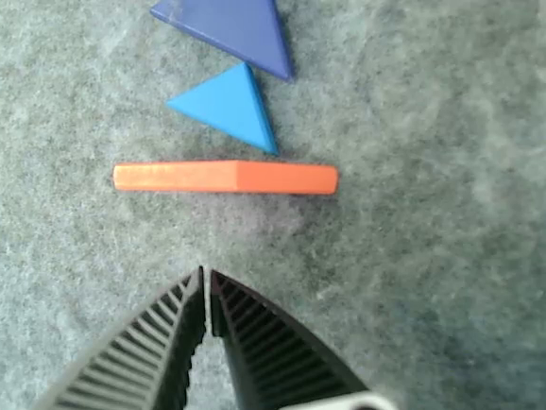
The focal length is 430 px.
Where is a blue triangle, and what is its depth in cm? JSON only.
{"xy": [230, 105], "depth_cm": 16.5}
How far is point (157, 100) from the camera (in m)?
0.188
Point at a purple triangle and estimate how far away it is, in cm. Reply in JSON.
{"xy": [226, 23], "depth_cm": 16.6}
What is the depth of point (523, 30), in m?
0.138
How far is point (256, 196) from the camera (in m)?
0.168
